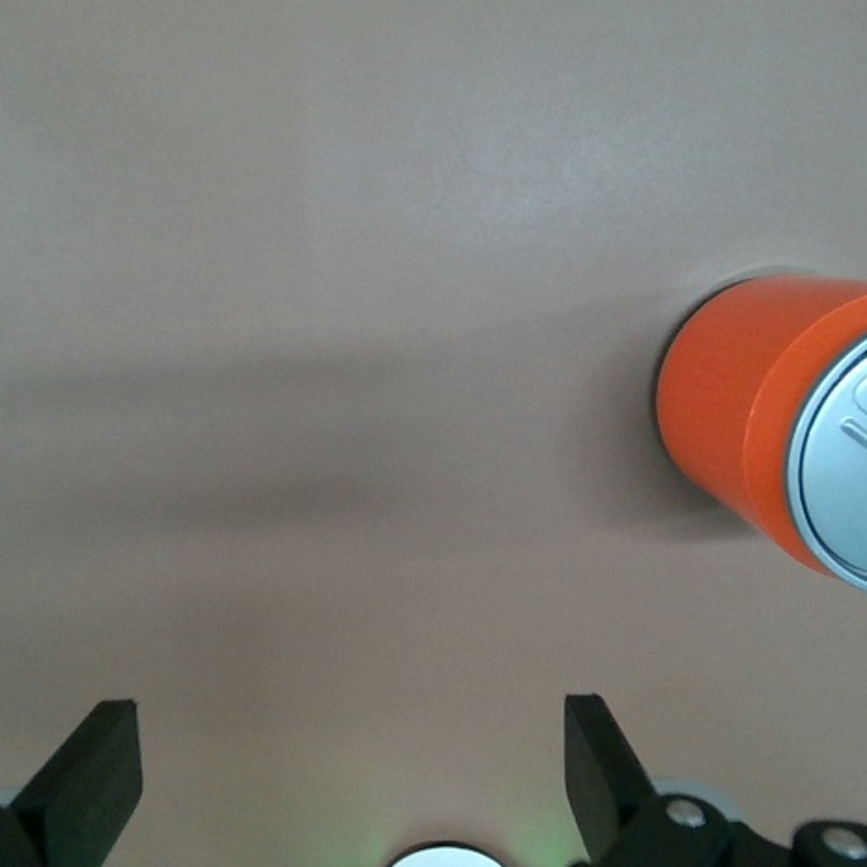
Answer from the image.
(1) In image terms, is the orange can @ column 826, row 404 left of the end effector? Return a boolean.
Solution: false
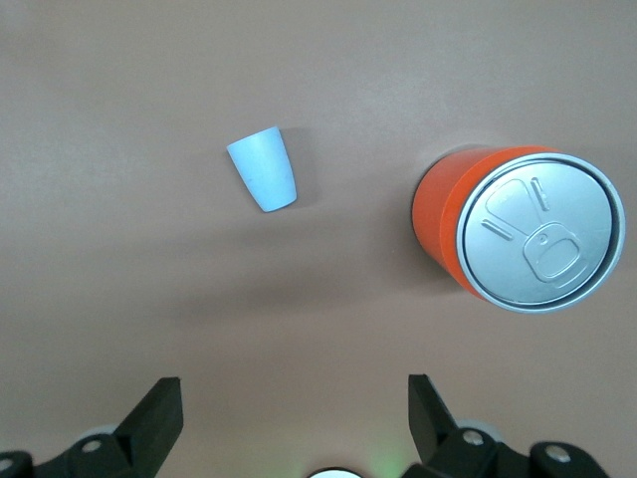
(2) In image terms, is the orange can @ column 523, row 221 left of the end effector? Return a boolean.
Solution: false
